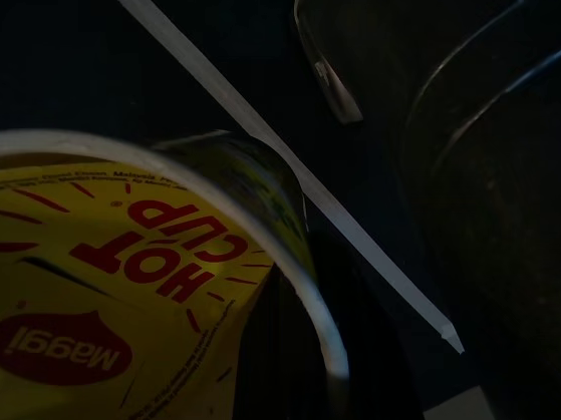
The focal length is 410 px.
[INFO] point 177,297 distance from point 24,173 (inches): 2.6
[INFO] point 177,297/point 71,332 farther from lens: point 177,297
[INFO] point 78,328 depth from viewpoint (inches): 3.8
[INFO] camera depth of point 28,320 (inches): 3.4
